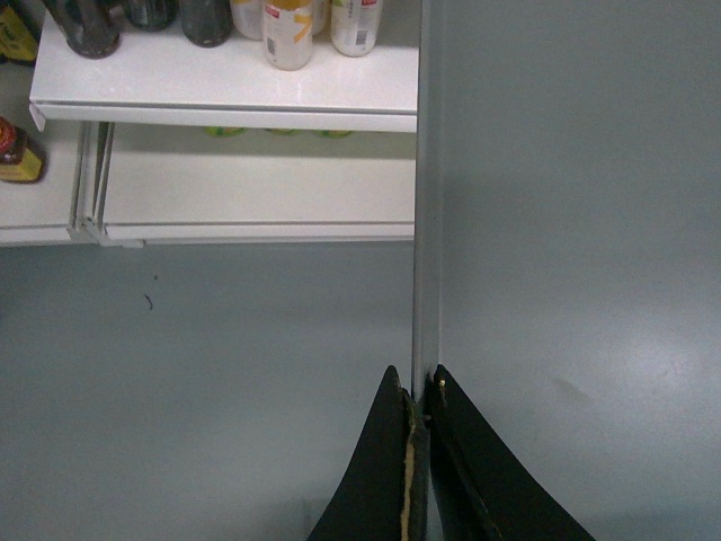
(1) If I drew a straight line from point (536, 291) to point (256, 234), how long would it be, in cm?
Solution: ~77.5 cm
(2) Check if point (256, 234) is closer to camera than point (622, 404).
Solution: No.
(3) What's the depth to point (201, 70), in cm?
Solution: I'd estimate 59.4 cm.
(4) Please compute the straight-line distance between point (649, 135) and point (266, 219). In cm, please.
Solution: Estimated: 75.6 cm.
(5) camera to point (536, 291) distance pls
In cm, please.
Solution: Point (536, 291) sits about 10.7 cm away.
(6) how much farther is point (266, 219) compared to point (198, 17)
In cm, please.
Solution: Something like 26.1 cm.
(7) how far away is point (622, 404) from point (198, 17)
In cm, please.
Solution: Estimated: 64.8 cm.
